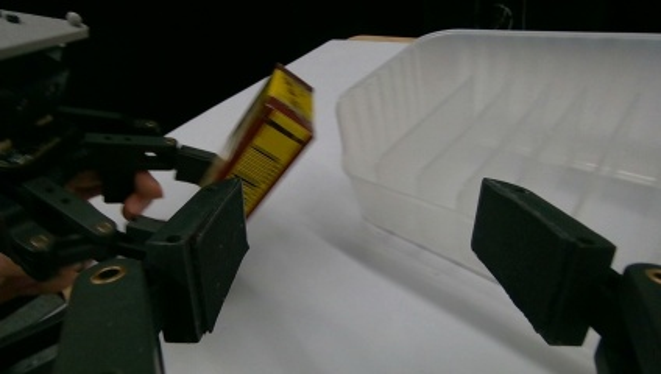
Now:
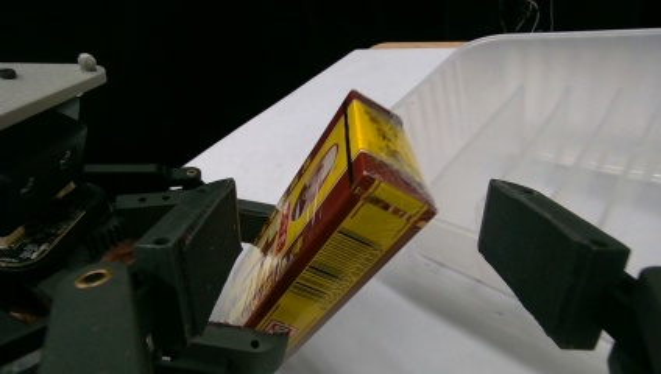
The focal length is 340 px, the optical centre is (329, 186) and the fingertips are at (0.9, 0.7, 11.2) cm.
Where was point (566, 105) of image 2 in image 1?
[509, 96]
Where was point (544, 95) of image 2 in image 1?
[490, 86]
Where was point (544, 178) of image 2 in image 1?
[482, 160]
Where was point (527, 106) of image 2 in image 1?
[476, 95]
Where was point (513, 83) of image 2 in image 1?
[465, 74]
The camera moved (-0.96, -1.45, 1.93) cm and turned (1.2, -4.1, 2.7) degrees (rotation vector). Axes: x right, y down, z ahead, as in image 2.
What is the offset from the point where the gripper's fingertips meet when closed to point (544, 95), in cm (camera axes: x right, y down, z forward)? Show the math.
Same point in image 1: (490, 86)
Lens distortion: small
Corrected for the turn = (490, 86) rotated by (-1.2, 4.1, -2.7) degrees = (515, 82)
Parallax in x = 515 − 544 = -29 px
Pixels from centre = 515 − 329 = 186 px
Depth = (focal length × move right − pixels from centre × move ahead) ÷ parallax = (340 × (-0.96) − 186 × 1.93) ÷ (-29) = (-326.4 − 358.98) ÷ (-29) = -685.38 ÷ (-29) = 23.6 cm
Right of the camera ≈ 15.1 cm
Down from the camera ≈ -6.4 cm
From the fingertips = (right, down, depth) − fingertips = (15.1, -6.4, 23.6) − (0.9, 0.7, 11.2) = (14.2, -7.1, 12.4) cm
Would the fingertips close on that exact spot? no
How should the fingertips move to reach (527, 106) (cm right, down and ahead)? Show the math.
Same point in image 1: (476, 95)
Lens distortion: small
Corrected for the turn = (476, 95) rotated by (-1.2, 4.1, -2.7) degrees = (500, 92)
Parallax in x = 500 − 527 = -27 px
Pixels from centre = 500 − 329 = 171 px
Depth = (focal length × move right − pixels from centre × move ahead) ÷ parallax = (340 × (-0.96) − 171 × 1.93) ÷ (-27) = (-326.4 − 330.03) ÷ (-27) = -656.43 ÷ (-27) = 24.3 cm
Right of the camera ≈ 14.3 cm
Down from the camera ≈ -5.8 cm
From the fingertips = (right, down, depth) − fingertips = (14.3, -5.8, 24.3) − (0.9, 0.7, 11.2) = (13.4, -6.5, 13.1) cm
Would the fingertips close on that exact spot? no
